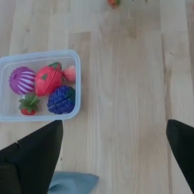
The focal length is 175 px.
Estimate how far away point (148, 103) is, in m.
0.31
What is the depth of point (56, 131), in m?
0.09
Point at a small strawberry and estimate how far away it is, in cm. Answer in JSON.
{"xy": [28, 105], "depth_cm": 32.4}
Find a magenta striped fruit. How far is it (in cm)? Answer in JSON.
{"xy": [22, 80], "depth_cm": 32.5}
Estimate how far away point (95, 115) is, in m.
0.33
